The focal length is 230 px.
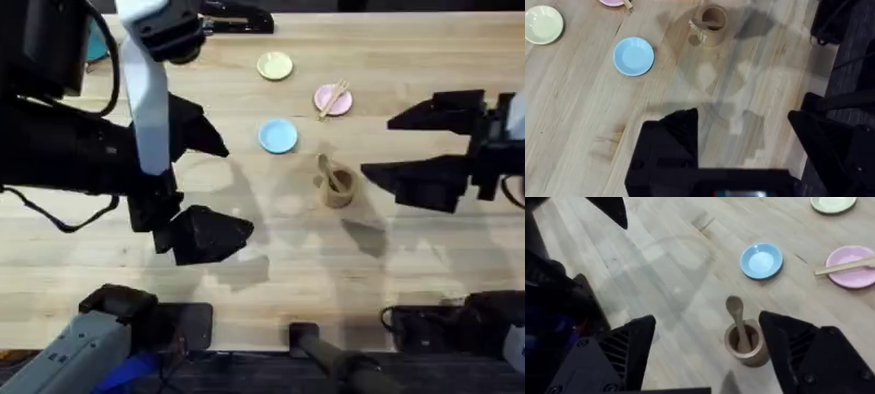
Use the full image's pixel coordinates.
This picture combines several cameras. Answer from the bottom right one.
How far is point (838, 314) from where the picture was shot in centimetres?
35.3

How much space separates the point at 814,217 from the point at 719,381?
13.88 inches

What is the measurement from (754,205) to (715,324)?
28.1cm

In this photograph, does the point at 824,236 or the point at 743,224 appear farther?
the point at 743,224

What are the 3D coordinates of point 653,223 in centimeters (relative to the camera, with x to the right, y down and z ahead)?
(-11.8, -18.4, 59.0)

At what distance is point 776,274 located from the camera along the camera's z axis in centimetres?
41.6

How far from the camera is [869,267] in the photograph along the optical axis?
1.162 ft

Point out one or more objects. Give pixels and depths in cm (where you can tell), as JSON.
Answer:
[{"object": "fork", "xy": [855, 263], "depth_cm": 35.7}, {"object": "pink plate", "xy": [857, 275], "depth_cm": 36.1}, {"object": "spoon", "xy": [738, 321]}, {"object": "cup", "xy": [745, 346], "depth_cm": 35.8}]

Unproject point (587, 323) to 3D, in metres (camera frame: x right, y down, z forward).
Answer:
(-0.250, 0.062, 0.514)

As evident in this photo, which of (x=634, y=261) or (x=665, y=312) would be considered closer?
(x=665, y=312)

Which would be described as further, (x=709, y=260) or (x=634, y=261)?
(x=634, y=261)

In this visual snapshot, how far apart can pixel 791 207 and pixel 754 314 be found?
242mm

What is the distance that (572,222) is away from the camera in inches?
28.16

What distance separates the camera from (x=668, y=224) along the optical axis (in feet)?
1.869

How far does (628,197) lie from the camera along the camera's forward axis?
674 millimetres

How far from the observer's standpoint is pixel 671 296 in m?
0.477

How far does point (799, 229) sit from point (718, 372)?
308 mm

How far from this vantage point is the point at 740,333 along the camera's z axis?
345 millimetres
